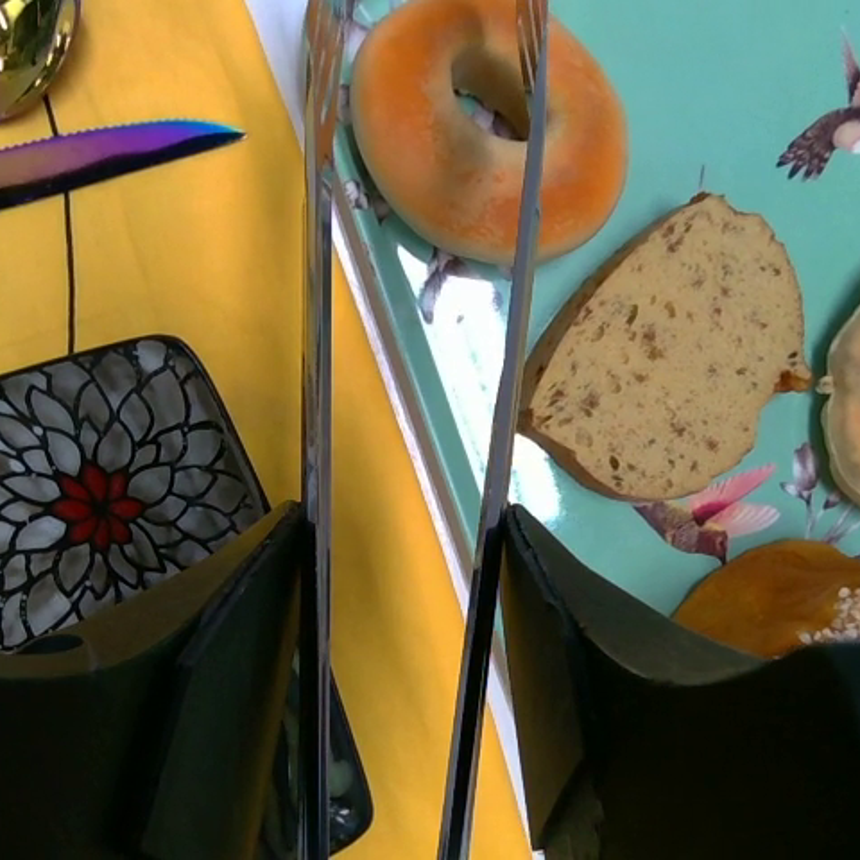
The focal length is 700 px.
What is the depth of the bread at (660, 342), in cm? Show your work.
Real span ≈ 8.0 cm
Opposite edges: (590, 279), (755, 428)
Span in pixels = √((755 − 590)² + (428 − 279)²) = 222 px
Depth = focal length × real span / span in pixels = 700 × 8.0 / 222 = 25.2 cm
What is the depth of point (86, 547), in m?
0.240
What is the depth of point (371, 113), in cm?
22.0
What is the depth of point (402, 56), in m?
0.215
